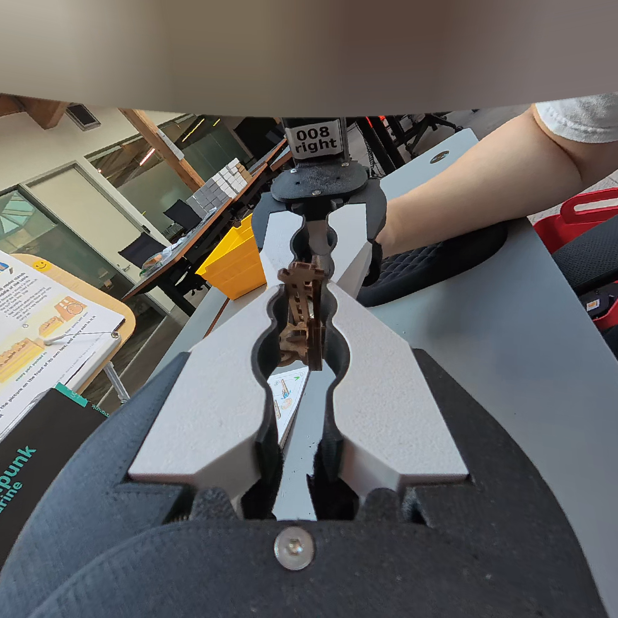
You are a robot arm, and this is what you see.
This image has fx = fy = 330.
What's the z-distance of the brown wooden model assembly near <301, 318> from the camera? approx. 14.9 cm
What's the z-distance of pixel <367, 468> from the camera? approx. 6.6 cm
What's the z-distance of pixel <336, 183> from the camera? approx. 24.1 cm
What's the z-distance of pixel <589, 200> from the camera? approx. 93.2 cm
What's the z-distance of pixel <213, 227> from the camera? approx. 301.0 cm
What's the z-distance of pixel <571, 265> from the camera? approx. 41.5 cm
